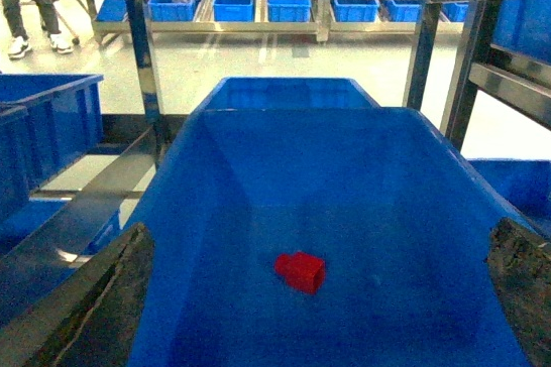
Fingertips to the red block: how far in metres?
0.417 meters.

